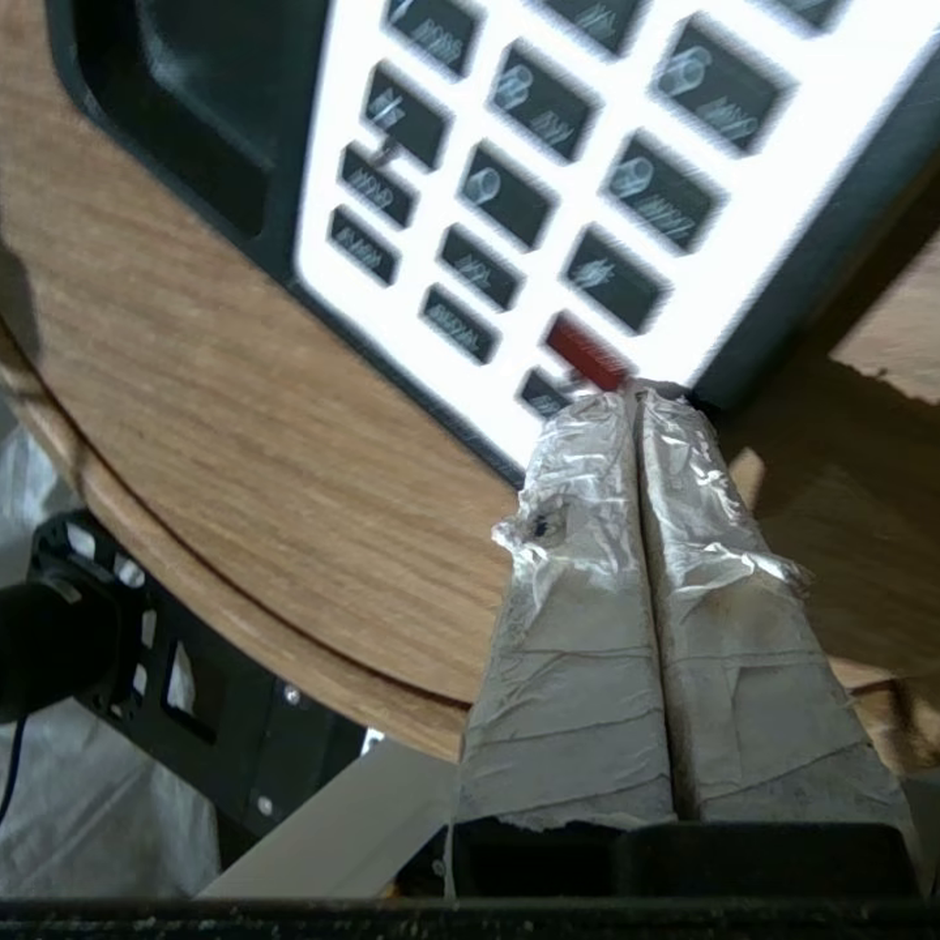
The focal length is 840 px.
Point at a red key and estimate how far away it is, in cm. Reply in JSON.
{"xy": [573, 344], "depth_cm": 12.3}
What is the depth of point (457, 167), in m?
0.118
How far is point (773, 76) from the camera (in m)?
0.090
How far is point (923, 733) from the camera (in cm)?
15.7
